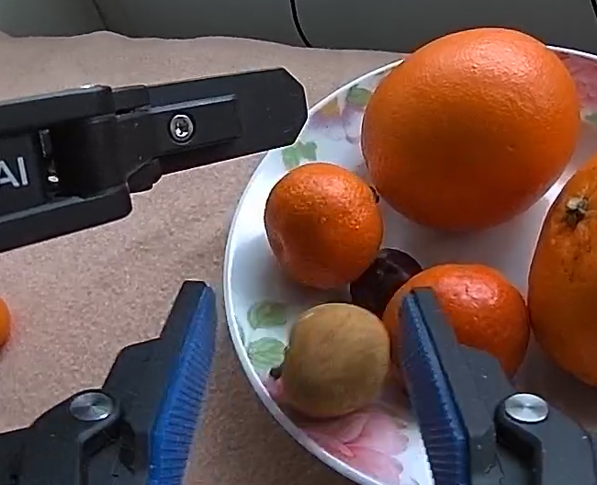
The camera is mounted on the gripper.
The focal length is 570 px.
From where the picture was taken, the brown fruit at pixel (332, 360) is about 5.3 in away.
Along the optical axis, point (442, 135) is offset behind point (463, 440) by 3.2 in.
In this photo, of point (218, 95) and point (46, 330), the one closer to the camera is point (218, 95).
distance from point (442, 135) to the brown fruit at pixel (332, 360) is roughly 2.8 in
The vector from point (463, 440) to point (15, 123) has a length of 3.0 in.
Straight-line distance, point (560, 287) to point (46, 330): 7.7 in.
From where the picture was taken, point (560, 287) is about 5.0 in away.
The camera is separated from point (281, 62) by 11.6 in.
